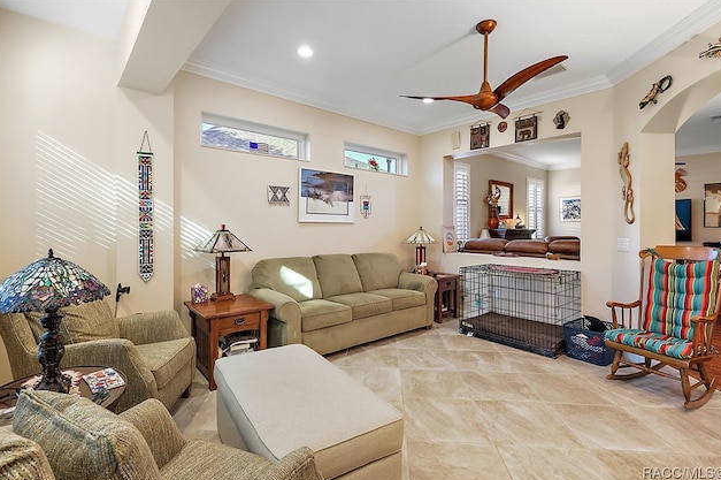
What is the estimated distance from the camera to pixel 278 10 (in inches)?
100

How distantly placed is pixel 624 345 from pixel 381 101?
3583mm

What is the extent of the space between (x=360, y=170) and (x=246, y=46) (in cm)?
213

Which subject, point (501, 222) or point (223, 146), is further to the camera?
point (501, 222)

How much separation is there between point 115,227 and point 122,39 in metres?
1.49

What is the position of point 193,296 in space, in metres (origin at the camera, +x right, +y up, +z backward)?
(-1.53, -0.52, -3.14)

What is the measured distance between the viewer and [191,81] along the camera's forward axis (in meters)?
3.36

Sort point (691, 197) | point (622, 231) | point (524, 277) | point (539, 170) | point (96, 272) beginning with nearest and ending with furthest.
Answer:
point (96, 272) → point (622, 231) → point (524, 277) → point (691, 197) → point (539, 170)

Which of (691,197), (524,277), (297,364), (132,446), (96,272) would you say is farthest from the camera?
(691,197)

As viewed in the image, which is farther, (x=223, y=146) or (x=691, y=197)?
(x=691, y=197)

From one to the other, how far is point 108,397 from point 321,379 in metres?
0.97

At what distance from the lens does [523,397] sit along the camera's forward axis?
2.63 m

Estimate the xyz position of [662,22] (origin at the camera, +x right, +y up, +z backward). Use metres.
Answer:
(2.39, 1.72, -2.73)

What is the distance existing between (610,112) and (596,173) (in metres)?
0.65

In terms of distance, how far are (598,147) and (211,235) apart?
14.1 ft

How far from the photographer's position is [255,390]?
1.72 metres

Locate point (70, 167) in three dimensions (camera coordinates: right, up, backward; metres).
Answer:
(-2.34, 0.58, -2.77)

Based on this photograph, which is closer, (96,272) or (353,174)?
(96,272)

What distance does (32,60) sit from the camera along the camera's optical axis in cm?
261

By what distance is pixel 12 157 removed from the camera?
255 centimetres

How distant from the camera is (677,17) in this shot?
2669mm

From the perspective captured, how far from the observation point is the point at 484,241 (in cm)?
498

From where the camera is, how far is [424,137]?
5518 millimetres
